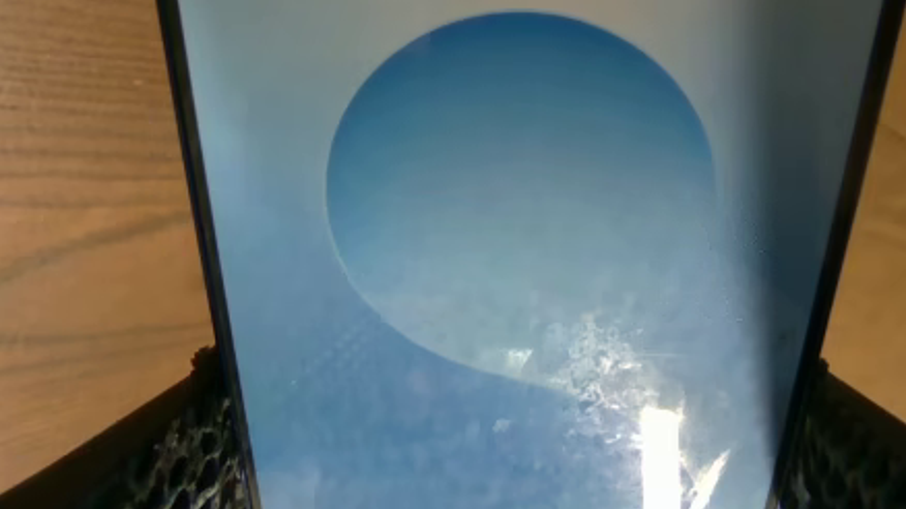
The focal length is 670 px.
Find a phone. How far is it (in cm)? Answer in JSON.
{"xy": [534, 1], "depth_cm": 7.1}
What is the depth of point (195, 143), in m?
0.077
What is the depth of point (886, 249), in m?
0.779
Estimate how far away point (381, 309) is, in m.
0.085
